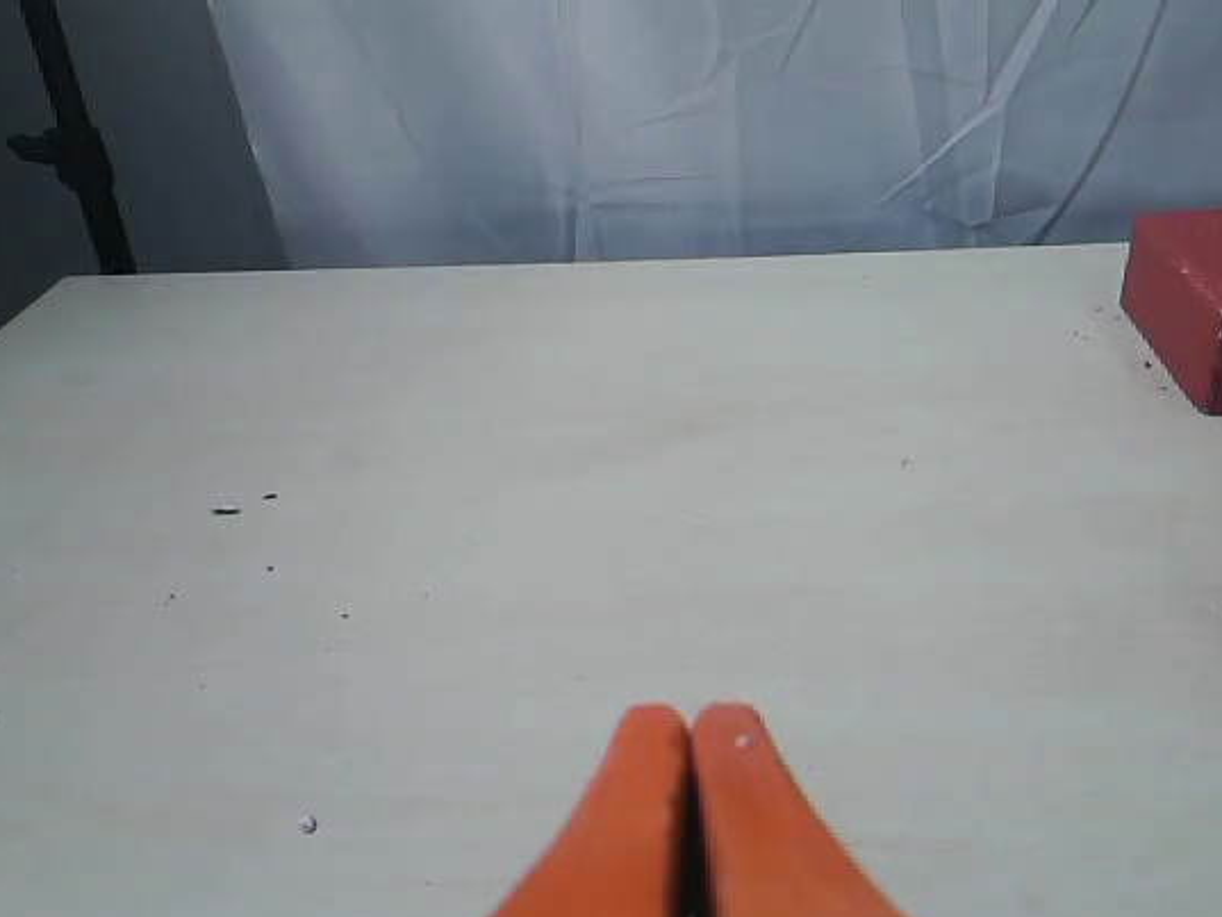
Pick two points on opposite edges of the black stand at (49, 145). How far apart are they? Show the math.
True span ≈ 5.0 cm
Edge pixels: (19, 156), (96, 130)
Apparent span = √((96 − 19)² + (156 − 130)²) = 81 px
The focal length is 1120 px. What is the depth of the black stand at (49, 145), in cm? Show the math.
Distance from the camera = focal length × true span / apparent span = 1120 × 5.0 / 81 = 69.1 cm
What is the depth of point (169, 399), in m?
0.553
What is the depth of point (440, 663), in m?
0.383
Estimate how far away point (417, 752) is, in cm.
34.9
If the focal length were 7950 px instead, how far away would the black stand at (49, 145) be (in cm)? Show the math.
Distance from the camera = focal length × true span / apparent span = 7950 × 5.0 / 81 = 490.7 cm
